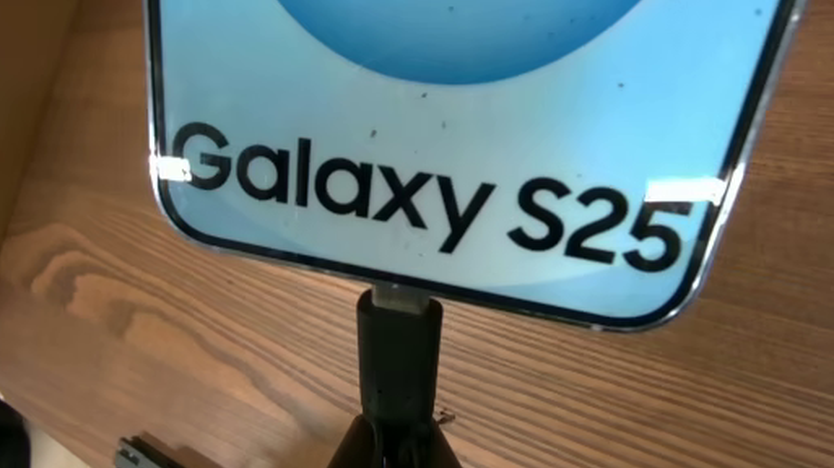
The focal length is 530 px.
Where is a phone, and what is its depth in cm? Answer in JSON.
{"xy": [454, 125], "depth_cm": 6.2}
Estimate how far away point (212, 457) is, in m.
0.492
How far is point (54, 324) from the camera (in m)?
0.654
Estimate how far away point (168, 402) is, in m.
0.533
